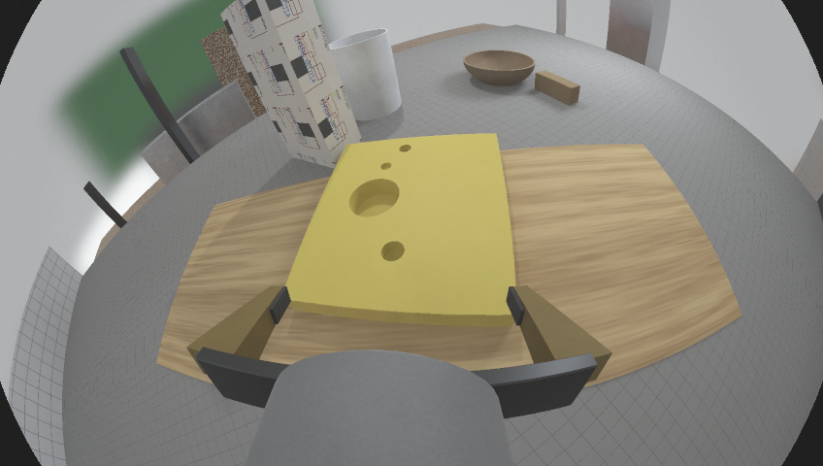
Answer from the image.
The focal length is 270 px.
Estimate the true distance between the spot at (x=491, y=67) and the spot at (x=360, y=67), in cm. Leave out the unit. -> 27.3
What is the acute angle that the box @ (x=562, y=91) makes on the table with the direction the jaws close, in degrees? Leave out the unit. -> 62
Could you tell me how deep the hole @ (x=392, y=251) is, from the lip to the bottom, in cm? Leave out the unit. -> 1.1
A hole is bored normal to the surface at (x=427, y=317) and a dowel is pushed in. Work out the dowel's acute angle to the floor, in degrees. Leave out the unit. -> 1
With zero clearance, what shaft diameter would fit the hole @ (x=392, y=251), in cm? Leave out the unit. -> 1.9
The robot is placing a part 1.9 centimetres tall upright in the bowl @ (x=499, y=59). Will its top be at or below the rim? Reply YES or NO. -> YES
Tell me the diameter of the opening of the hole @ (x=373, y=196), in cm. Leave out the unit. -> 4.9
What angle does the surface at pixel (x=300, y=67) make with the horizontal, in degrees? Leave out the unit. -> 90
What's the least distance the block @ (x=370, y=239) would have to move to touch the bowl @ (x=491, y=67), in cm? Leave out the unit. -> 17.0
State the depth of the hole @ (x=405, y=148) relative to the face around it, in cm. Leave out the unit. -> 0.8
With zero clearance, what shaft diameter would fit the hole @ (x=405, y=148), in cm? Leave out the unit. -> 1.4
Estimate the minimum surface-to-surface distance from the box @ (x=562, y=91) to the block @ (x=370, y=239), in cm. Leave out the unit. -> 18.1
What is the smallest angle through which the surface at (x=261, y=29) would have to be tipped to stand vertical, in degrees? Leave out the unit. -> 0
